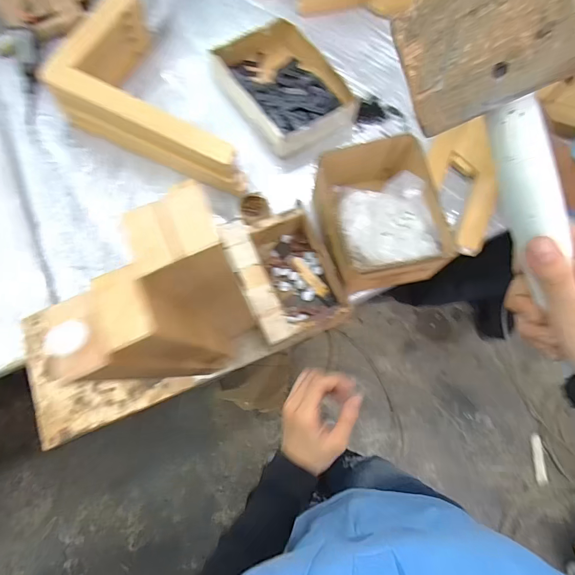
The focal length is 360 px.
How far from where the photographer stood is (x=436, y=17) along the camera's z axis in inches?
7.16

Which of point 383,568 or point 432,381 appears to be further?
point 432,381

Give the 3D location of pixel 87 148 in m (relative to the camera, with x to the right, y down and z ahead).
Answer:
(-0.452, -0.315, 0.810)

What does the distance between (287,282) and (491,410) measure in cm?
113.8

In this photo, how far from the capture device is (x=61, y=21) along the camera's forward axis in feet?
3.15

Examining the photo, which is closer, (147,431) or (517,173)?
(517,173)

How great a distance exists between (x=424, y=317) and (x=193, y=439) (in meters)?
1.04

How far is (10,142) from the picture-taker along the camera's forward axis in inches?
33.18

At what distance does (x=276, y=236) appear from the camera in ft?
2.39

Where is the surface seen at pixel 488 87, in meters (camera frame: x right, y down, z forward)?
(0.106, -0.106, 0.190)

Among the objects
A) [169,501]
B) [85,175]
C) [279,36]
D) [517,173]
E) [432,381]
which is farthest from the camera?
[432,381]

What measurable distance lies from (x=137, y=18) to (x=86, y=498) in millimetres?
1506

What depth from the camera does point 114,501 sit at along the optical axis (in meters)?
1.28

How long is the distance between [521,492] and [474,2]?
158.6 cm

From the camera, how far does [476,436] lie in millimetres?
1350

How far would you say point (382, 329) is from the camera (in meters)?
1.50

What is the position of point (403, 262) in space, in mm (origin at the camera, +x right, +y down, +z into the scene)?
(195, -42, 605)

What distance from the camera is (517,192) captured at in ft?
0.72

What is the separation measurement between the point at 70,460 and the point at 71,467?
2.5 cm

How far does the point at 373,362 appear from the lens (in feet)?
4.84

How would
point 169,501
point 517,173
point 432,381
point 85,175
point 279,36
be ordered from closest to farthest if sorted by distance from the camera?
point 517,173
point 85,175
point 279,36
point 169,501
point 432,381

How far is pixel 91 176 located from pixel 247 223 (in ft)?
1.29

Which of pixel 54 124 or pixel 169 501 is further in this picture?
pixel 169 501
